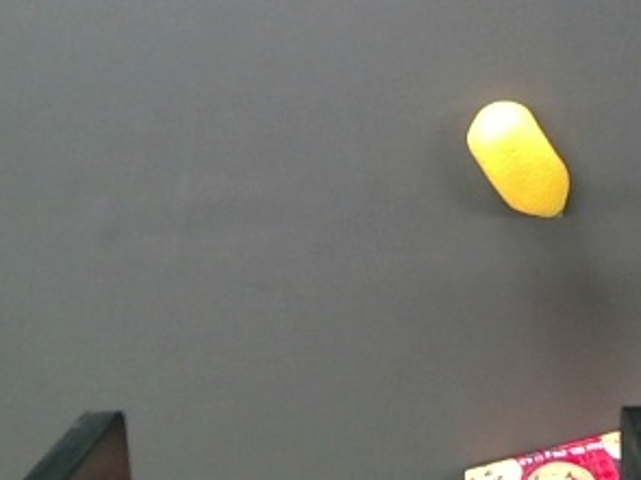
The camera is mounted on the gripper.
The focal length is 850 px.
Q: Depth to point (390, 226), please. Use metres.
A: 0.585 m
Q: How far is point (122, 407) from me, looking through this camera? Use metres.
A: 0.670 m
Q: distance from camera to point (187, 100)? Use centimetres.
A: 57.5 cm
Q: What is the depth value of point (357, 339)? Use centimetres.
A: 61.0 cm
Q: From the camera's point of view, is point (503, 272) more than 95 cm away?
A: no
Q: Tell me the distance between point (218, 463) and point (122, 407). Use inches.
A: 3.4 in
